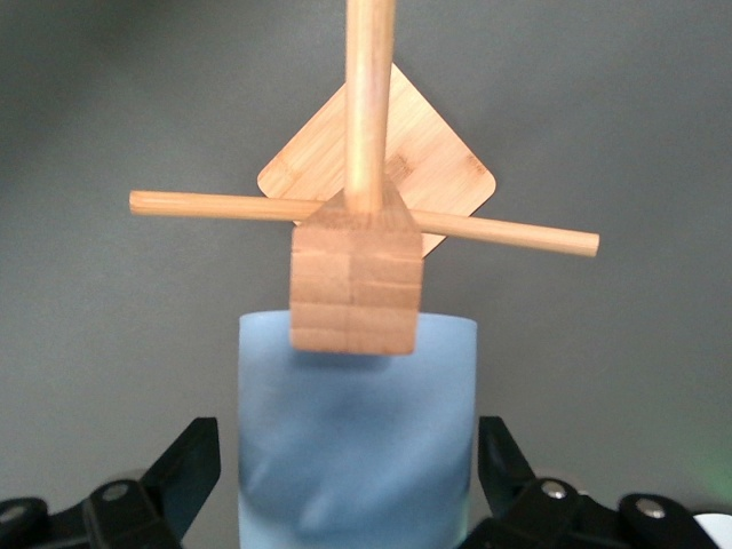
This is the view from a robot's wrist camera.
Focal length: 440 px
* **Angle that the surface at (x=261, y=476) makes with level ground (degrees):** 26 deg
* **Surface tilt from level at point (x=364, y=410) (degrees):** 10 deg
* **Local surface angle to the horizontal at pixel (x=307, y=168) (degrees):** 3 deg
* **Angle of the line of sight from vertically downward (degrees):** 14 deg
